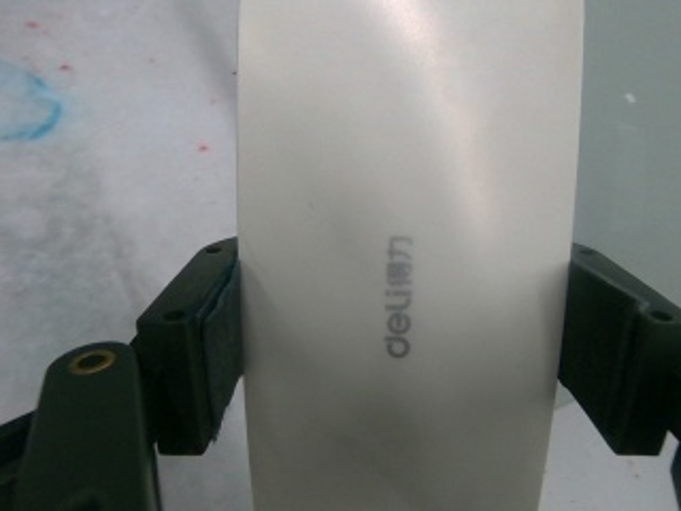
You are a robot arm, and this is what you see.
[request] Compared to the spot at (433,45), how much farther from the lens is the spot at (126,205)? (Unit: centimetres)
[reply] 12 cm
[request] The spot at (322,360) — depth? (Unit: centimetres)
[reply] 9 cm
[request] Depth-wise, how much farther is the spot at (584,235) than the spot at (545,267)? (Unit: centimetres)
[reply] 7 cm
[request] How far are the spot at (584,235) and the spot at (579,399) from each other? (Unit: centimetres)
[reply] 9 cm
